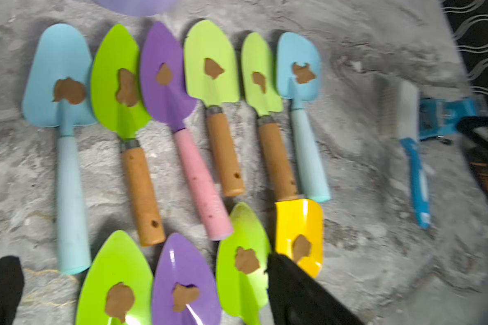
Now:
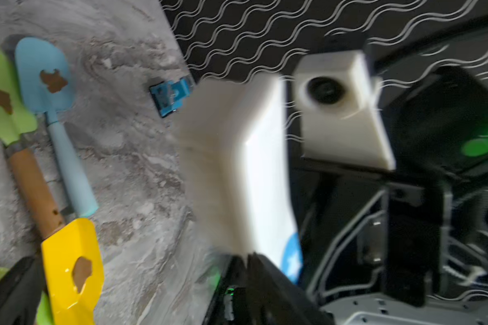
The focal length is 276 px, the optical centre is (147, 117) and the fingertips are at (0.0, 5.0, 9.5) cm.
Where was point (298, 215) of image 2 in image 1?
out of view
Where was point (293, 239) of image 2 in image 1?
out of view
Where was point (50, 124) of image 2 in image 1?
[294, 110]
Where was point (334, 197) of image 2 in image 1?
out of view
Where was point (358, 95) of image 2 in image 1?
out of view
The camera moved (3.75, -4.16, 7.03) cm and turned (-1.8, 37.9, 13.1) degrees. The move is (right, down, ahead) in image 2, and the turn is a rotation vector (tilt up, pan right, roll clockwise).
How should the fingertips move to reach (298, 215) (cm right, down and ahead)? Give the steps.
Match in image 1: out of view, so can't triangulate
Depth ≈ 16.3 cm
Right of the camera ≈ 8.9 cm
Down from the camera ≈ 5.4 cm
From the fingertips = (right, down, depth) − fingertips = (8.9, 5.4, 16.3) − (0.0, 5.0, 9.5) = (8.9, 0.4, 6.8) cm
Between the fingers? no
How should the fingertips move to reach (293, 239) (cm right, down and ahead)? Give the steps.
Match in image 1: out of view, so can't triangulate
Depth ≈ 13.0 cm
Right of the camera ≈ 6.9 cm
Down from the camera ≈ 5.4 cm
From the fingertips = (right, down, depth) − fingertips = (6.9, 5.4, 13.0) − (0.0, 5.0, 9.5) = (6.9, 0.4, 3.5) cm
Between the fingers? no
